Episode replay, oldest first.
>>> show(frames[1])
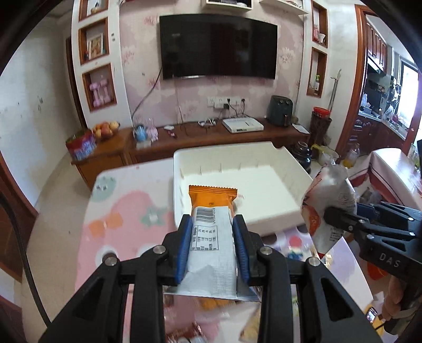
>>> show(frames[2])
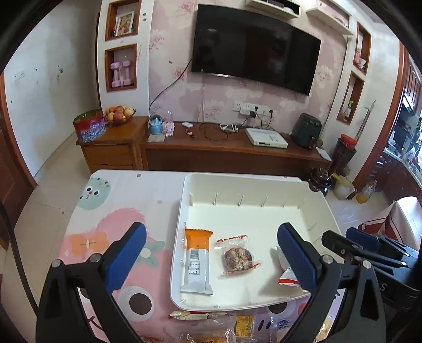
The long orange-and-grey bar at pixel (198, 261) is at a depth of 25.1cm.
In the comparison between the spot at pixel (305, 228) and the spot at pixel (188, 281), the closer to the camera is the spot at pixel (188, 281).
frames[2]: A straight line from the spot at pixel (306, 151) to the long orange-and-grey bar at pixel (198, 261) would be 142.7cm long.
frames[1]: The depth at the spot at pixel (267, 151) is 46.5cm.
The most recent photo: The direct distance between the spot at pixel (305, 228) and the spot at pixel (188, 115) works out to 129.4cm.
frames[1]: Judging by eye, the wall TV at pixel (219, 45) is 102.3cm from the camera.
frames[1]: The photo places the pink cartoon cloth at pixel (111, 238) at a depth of 31.6cm.
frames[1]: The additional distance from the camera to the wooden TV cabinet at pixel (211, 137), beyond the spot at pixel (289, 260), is 120.6cm.
